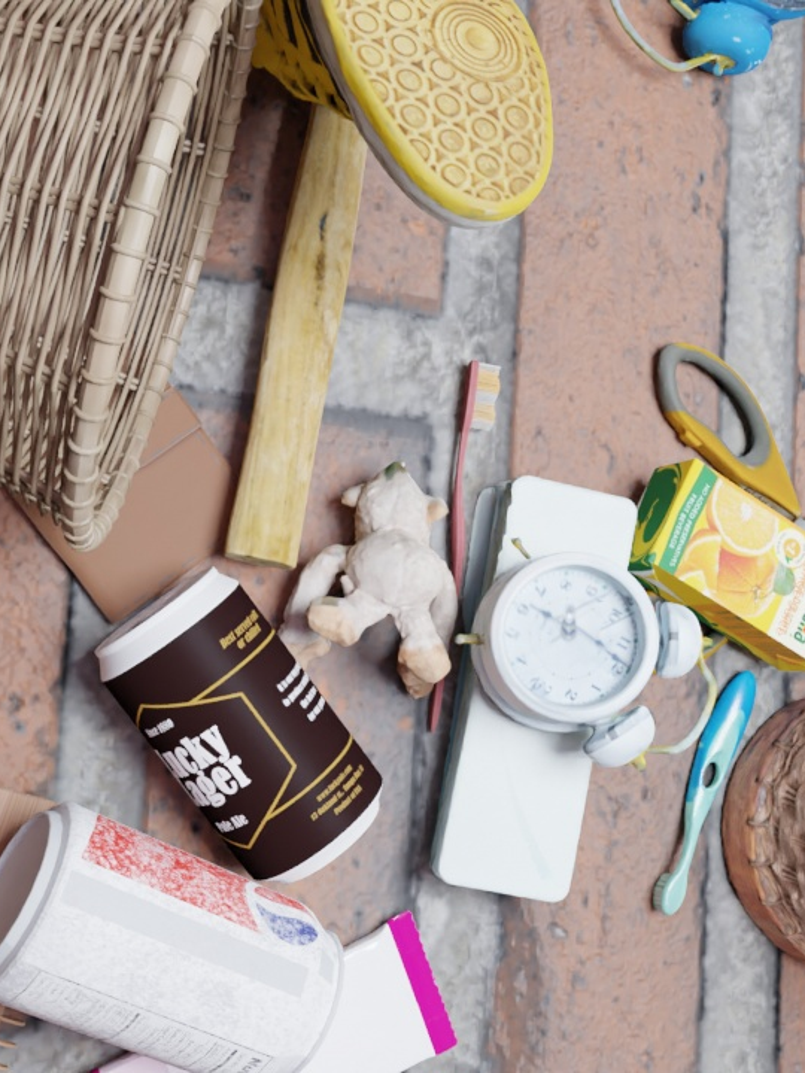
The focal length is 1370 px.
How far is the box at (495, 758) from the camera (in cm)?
66.0
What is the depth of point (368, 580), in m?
0.595
